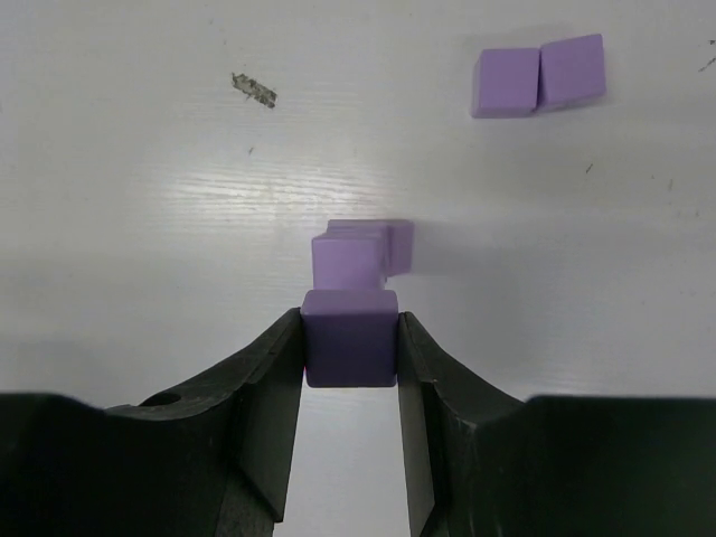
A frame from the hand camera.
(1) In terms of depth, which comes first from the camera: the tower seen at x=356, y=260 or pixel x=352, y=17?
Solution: the tower seen at x=356, y=260
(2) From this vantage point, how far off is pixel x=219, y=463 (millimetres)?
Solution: 62 millimetres
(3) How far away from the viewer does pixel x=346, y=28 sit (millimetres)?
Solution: 257 millimetres
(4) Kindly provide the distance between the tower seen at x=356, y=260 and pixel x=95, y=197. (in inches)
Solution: 8.3 inches
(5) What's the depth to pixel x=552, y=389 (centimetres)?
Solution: 27.7 centimetres
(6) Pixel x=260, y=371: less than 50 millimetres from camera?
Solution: no
